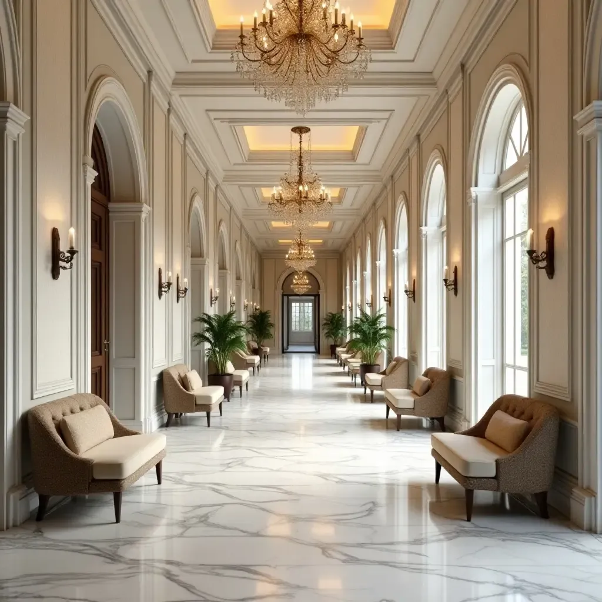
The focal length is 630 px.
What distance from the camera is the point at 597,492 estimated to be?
4.70 metres

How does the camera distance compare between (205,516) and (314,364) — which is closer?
(205,516)

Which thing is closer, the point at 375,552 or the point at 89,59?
the point at 375,552

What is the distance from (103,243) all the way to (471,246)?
15.6ft

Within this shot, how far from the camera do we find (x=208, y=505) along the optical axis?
5.63 meters

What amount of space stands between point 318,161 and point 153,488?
9.85m

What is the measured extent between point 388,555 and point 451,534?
704 mm

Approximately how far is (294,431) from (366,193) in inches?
381

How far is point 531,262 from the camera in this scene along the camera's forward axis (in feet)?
19.0

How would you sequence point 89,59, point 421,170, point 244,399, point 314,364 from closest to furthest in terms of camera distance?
1. point 89,59
2. point 421,170
3. point 244,399
4. point 314,364

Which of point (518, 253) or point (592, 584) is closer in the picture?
point (592, 584)

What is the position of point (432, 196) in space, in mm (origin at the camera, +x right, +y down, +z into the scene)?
(2279, -1812, 10867)

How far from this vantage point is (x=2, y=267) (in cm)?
464

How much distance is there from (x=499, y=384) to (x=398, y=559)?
4.03m

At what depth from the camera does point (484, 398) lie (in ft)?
25.7

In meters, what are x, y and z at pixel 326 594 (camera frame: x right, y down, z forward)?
(0.15, 1.75, 3.74)

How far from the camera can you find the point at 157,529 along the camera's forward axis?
4957 millimetres

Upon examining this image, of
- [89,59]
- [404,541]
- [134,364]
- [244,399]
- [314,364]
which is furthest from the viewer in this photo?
[314,364]

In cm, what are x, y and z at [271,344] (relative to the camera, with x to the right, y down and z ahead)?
(-143, 212, 3084)

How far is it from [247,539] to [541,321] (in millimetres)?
3224

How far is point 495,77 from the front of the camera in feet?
22.5

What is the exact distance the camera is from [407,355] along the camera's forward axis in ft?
42.0

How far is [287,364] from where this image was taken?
24172 mm
